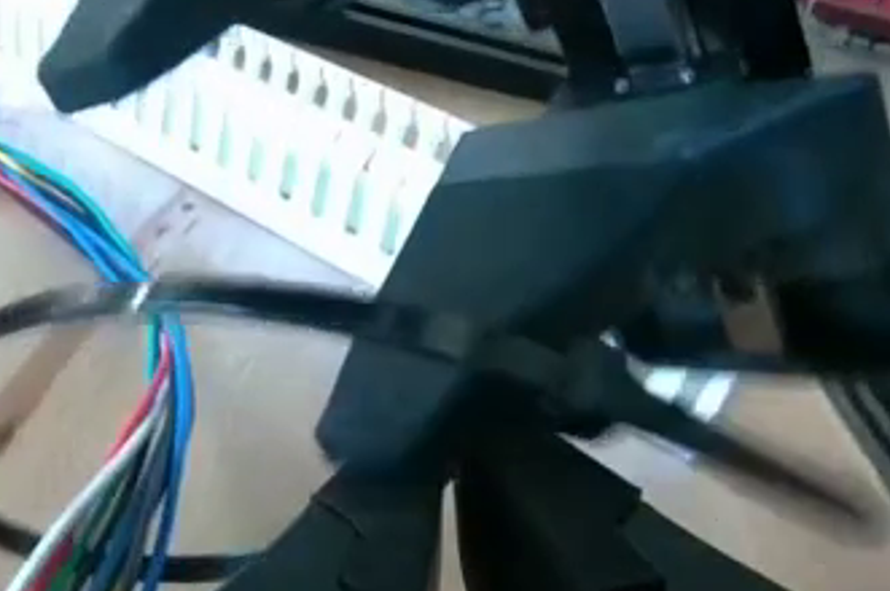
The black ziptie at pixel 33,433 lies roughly 119mm from the fingertips.
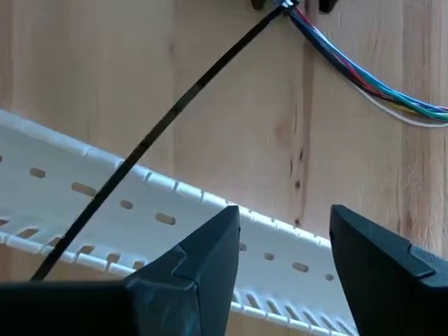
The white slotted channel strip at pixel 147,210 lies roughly 111mm from the fingertips.
